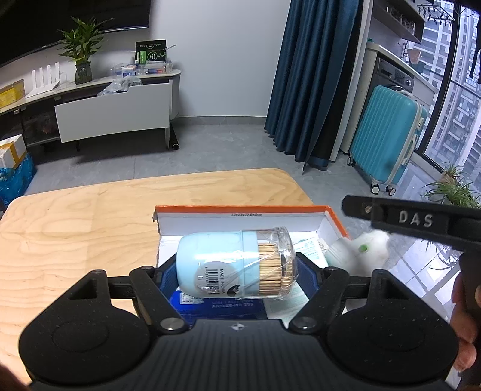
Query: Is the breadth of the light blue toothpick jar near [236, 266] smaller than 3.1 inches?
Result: Yes.
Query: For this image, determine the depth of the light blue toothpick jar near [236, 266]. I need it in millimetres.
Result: Approximately 125 millimetres.
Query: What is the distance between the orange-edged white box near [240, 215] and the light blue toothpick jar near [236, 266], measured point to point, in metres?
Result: That's roughly 0.11 metres.
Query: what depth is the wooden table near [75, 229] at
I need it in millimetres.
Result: The depth is 243 millimetres.
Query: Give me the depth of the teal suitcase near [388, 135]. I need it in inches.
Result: It's roughly 40 inches from the lens.
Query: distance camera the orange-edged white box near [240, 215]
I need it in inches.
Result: Roughly 9 inches.
